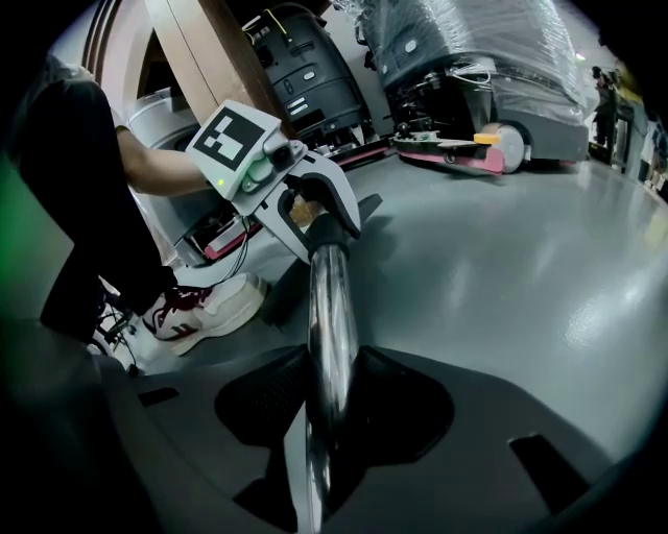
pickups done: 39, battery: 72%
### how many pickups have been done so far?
39 pickups

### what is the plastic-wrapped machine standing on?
it's standing on the shiny grey floor.

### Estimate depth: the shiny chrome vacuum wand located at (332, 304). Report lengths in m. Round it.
0.11

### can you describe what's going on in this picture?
someone in dark trousers is at the left, with an arm reaching toward a white gripper device that has a black and white square pattern on it. a shiny metal tube runs up the middle from the bottom of the view. behind them, on a glossy grey floor, are some big grey machines, one of them wrapped in clear plastic.

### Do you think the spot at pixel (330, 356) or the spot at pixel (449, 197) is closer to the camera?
spot at pixel (330, 356)

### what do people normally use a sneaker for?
it's worn on the foot to protect it and make walking comfortable.

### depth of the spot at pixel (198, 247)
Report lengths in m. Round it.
0.49

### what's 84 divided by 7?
12

